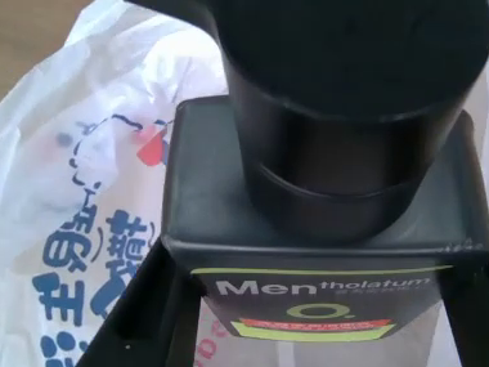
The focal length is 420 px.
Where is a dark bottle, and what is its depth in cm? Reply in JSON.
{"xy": [324, 200], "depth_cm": 6.2}
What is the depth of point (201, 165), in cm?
8.4
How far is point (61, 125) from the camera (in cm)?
16.4
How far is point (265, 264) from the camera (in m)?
0.083
